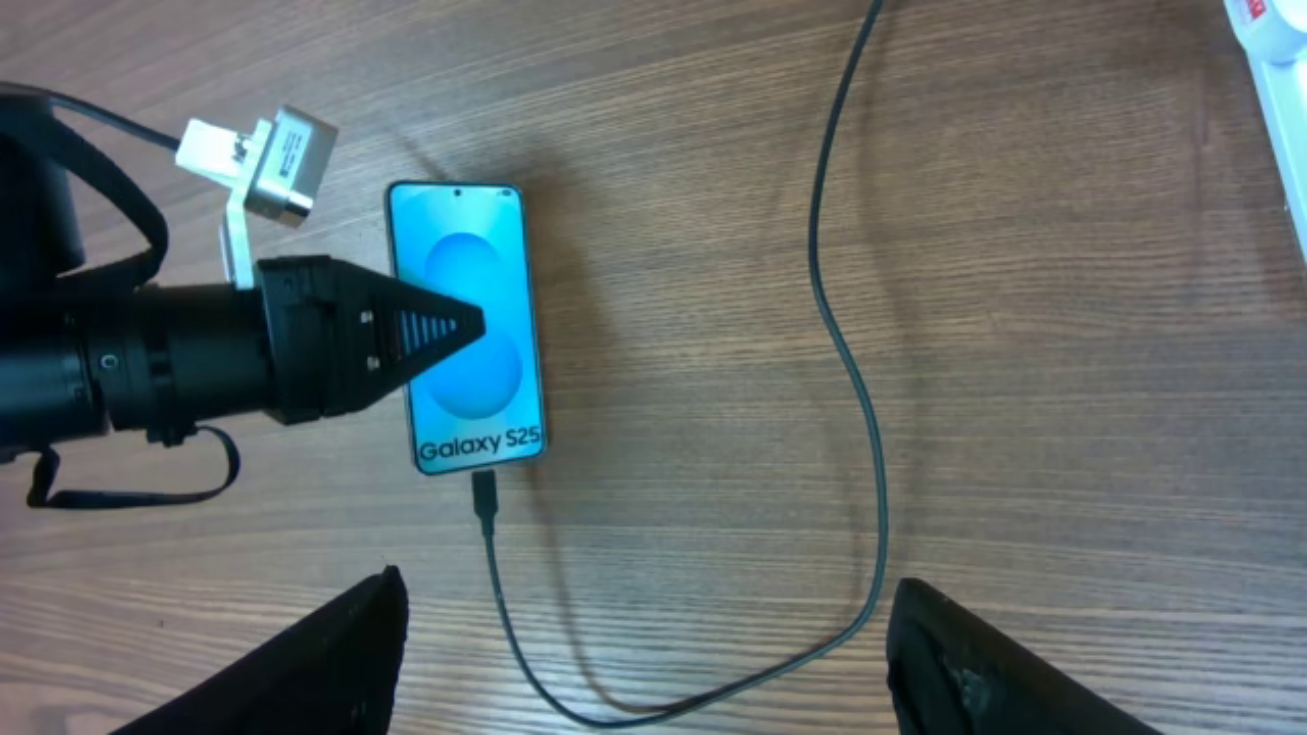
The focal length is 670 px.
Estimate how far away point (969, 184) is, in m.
0.288
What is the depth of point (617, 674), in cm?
36.3
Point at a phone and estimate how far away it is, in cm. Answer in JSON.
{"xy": [456, 223], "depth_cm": 33.5}
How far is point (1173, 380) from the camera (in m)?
0.269
